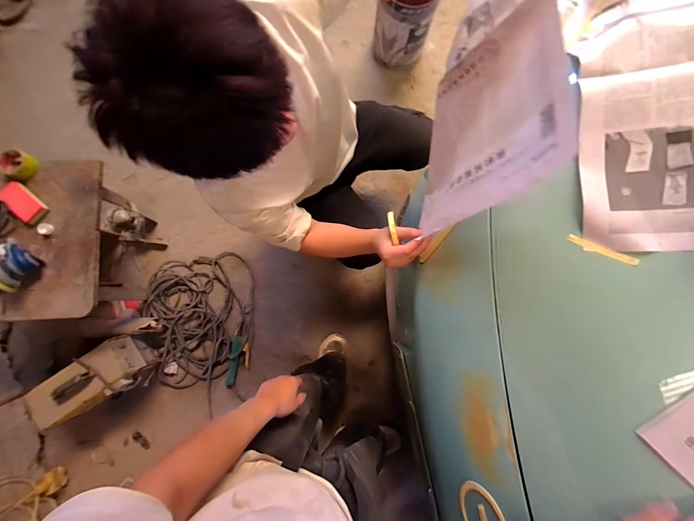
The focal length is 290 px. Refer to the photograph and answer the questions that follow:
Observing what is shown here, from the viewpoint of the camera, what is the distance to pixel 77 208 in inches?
40.55

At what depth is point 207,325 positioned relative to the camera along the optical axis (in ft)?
4.46

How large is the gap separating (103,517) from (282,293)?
113.6 cm

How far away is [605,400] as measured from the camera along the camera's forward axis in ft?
1.40

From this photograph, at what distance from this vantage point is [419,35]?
1287mm

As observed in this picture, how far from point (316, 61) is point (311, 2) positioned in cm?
9.3

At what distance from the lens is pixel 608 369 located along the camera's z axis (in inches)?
16.81

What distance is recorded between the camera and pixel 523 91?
0.39 m

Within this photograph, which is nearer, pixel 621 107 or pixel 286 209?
pixel 621 107

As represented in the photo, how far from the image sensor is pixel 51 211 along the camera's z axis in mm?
1002

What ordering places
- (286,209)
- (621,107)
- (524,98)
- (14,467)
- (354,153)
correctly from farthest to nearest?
(14,467), (354,153), (286,209), (621,107), (524,98)

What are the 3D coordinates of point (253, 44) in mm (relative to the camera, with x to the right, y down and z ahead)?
(-97, -225, 306)

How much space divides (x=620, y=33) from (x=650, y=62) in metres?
0.06

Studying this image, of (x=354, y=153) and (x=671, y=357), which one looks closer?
(x=671, y=357)

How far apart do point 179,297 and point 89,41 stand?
4.272 ft

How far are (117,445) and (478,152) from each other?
1823 millimetres

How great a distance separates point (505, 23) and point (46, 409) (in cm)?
173.4

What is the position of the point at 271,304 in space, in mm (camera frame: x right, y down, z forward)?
(-357, 207, 1382)

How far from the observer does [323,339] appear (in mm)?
1353

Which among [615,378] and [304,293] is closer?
[615,378]

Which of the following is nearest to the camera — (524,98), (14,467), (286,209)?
(524,98)

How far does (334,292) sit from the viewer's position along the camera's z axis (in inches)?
54.61

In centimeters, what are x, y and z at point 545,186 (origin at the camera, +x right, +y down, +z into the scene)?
(32.3, -12.1, 47.8)
